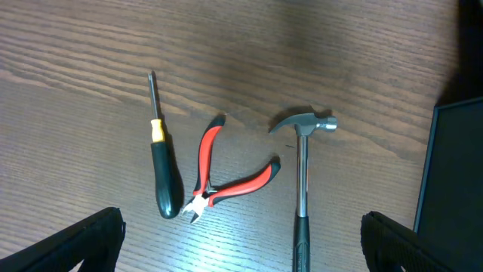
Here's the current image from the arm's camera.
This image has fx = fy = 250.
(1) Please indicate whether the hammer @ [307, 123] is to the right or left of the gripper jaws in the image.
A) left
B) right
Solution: B
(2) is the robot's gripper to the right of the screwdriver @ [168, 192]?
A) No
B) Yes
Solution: B
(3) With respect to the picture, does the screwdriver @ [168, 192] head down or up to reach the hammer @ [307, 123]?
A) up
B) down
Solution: A
